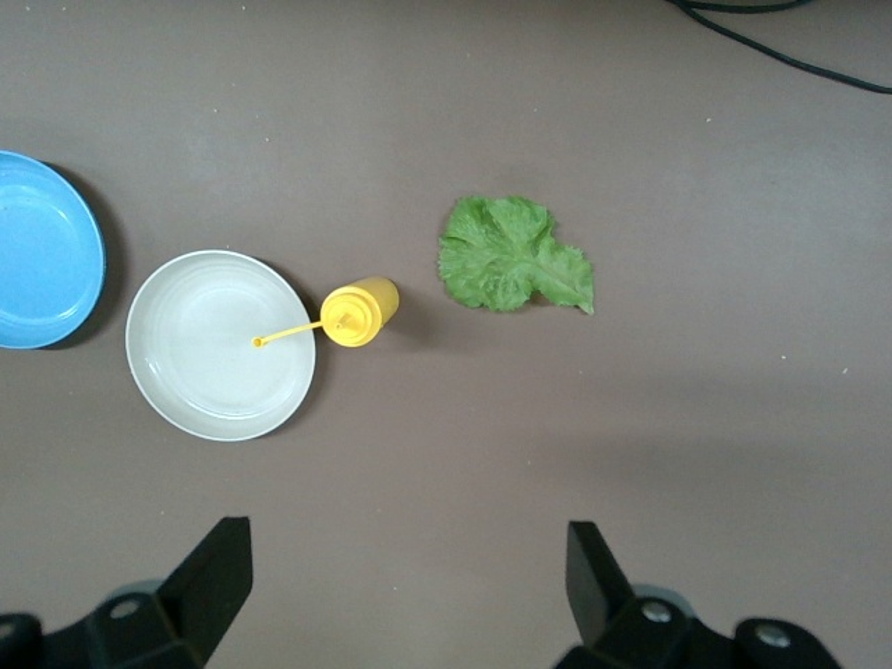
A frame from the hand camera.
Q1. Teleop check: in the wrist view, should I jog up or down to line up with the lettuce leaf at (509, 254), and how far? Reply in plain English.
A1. Approximately 9.7 centimeters up.

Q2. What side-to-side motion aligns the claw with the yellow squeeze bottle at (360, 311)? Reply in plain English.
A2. 5.4 centimeters left to line up with the yellow squeeze bottle at (360, 311).

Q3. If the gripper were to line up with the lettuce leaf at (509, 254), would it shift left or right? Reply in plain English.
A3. Hmm, right.

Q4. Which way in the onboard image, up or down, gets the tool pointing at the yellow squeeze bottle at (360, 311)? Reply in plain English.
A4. Looks like up.

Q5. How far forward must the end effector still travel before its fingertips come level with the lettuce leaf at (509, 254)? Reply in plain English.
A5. 38.0 centimeters ahead.

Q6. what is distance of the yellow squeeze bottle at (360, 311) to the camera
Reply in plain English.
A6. Approximately 40.6 centimeters.

